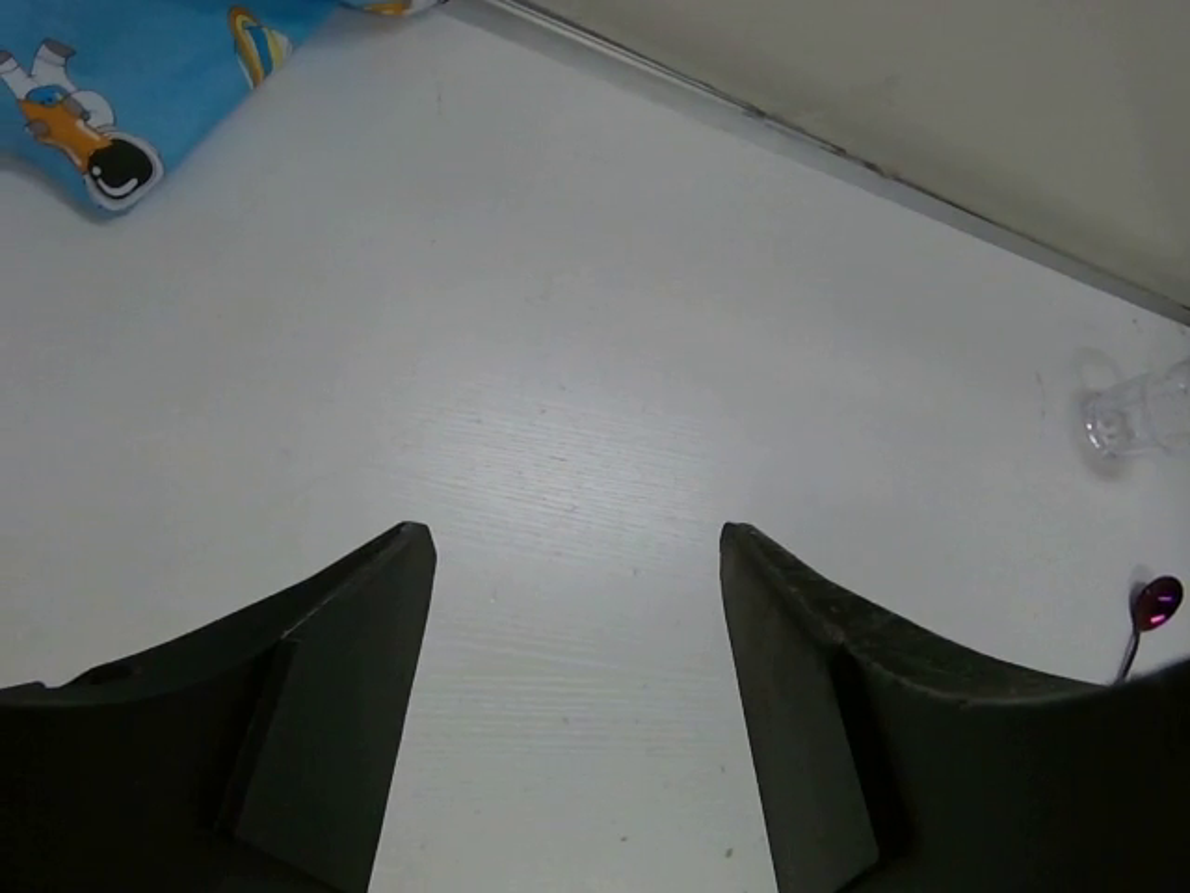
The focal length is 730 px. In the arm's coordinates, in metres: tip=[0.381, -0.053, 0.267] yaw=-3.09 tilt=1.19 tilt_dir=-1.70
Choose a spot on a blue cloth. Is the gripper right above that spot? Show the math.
Blue cloth: at (114, 84)
Spot straight below the gripper: (388, 606)
Gap right in the picture: about -0.150 m
Gap up in the picture: about 0.238 m
Picture right, in the arm's axes = (cos(yaw), sin(yaw)) = (cos(-3.09), sin(-3.09)) = (-0.999, -0.052)
Picture up, in the arm's axes = (-sin(yaw), cos(yaw)) = (0.052, -0.999)
Move = gap right * picture right + gap up * picture up = -0.150 * (-0.999, -0.052) + 0.238 * (0.052, -0.999) = (0.162, -0.230) m
Target = tip + move = (0.381, -0.053) + (0.162, -0.230) = (0.543, -0.283) m
Distance to move = sqrt(0.162^2 + (-0.230)^2) = 0.281 m
Lined up (within 0.02 m)? 0.281 >= 0.02, so no
